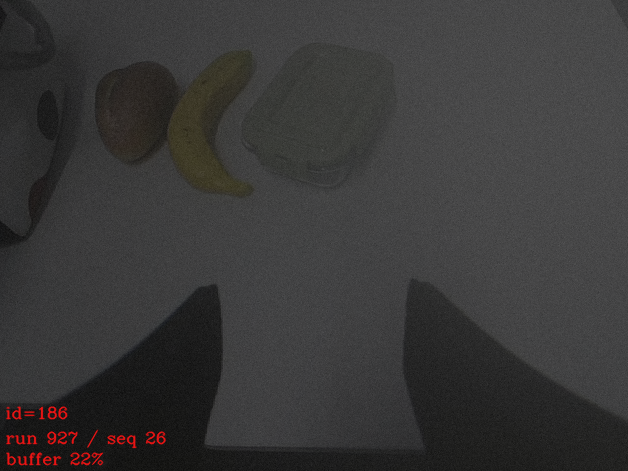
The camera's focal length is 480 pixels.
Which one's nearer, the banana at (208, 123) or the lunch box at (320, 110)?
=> The lunch box is nearer the lens.
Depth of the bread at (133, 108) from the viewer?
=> I'd say 44.6 centimeters.
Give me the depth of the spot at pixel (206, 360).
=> The camera is 10.4 centimeters from the spot at pixel (206, 360).
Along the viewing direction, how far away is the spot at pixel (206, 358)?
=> Depth: 10.4 centimeters.
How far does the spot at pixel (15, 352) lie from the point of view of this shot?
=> Estimated at 37.7 centimeters.
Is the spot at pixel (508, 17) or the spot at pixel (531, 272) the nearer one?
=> Closer: the spot at pixel (531, 272)
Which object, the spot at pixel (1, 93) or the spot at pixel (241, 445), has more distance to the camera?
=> My answer is the spot at pixel (1, 93).
